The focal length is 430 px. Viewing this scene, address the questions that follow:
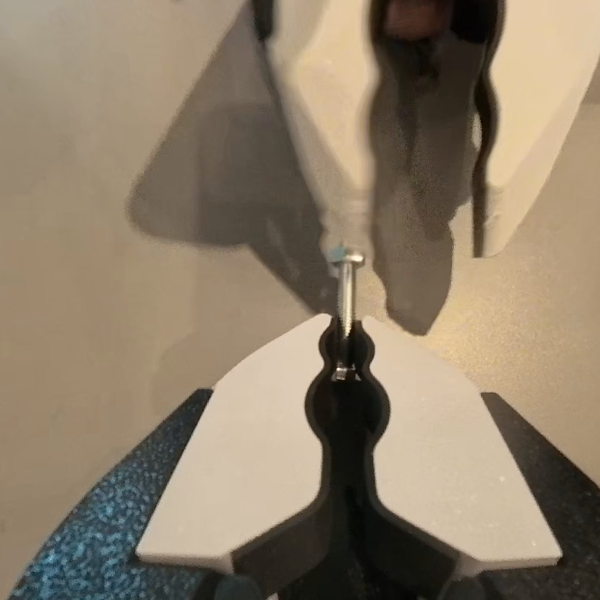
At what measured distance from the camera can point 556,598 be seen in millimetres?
50

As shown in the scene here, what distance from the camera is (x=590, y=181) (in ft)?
0.55

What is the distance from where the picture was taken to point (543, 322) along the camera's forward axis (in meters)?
0.15

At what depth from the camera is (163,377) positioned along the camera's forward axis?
0.469 ft

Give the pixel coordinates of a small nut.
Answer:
(343, 253)

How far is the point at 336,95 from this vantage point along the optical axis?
0.11 meters

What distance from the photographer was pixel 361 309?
15.0cm

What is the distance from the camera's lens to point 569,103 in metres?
0.10

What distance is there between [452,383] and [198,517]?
0.06 m

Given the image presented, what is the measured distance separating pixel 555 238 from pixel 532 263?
0.01 metres

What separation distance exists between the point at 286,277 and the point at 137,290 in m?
0.05

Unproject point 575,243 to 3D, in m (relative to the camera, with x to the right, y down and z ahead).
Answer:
(0.105, -0.020, 0.157)

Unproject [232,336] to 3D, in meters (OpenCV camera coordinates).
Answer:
(-0.021, 0.014, 0.148)

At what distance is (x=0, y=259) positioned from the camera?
0.16 m
